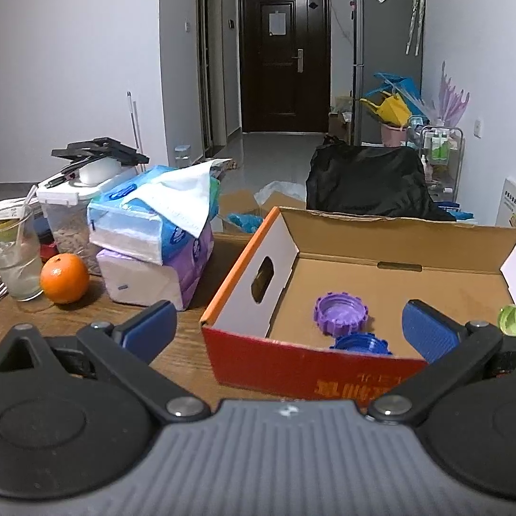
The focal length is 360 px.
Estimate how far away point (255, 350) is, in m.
0.243
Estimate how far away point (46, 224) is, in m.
0.412
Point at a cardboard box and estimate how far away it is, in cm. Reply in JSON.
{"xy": [264, 341], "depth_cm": 23.7}
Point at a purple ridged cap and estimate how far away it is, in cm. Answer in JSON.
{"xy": [338, 313], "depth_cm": 34.9}
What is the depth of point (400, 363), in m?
0.220
